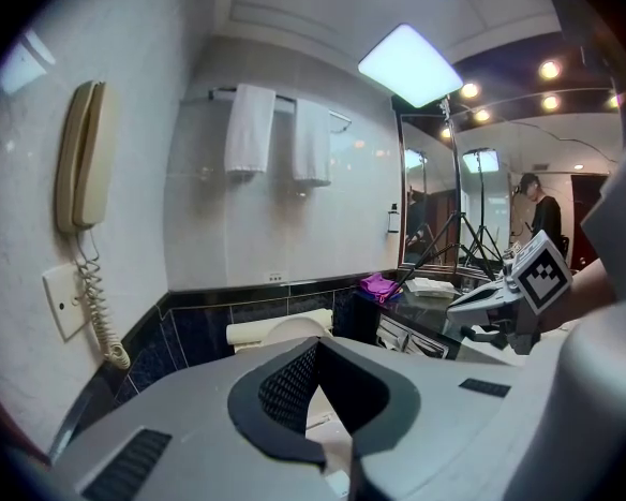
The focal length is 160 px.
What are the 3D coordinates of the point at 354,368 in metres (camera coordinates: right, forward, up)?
(0.021, 0.069, -0.059)

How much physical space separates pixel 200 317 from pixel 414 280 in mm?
1056

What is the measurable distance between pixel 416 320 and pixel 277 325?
0.50m

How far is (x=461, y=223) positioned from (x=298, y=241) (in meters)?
0.99

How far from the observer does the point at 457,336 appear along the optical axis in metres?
0.38

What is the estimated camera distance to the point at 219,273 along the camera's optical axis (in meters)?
0.54

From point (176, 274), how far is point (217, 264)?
0.508ft

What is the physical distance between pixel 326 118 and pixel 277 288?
0.72 metres

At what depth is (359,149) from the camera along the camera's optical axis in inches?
29.27

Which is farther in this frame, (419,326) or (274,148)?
(274,148)

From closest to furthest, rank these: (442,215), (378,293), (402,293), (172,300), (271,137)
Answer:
(172,300), (271,137), (378,293), (402,293), (442,215)

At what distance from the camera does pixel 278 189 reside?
23.55 inches

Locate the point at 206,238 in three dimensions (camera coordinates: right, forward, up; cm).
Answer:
(-37.3, 51.0, 4.3)

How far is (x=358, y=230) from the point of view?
786 mm

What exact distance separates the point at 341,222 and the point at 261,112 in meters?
0.55

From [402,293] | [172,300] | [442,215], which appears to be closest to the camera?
[172,300]

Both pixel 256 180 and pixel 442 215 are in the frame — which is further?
pixel 442 215

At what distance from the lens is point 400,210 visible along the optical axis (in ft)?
2.99

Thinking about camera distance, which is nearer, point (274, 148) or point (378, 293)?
point (274, 148)

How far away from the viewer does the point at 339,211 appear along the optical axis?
0.73 meters

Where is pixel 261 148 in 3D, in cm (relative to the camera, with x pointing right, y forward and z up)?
(-16.7, 46.1, 32.8)

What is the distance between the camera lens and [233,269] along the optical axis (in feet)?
1.84

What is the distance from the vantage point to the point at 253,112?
17.13 inches
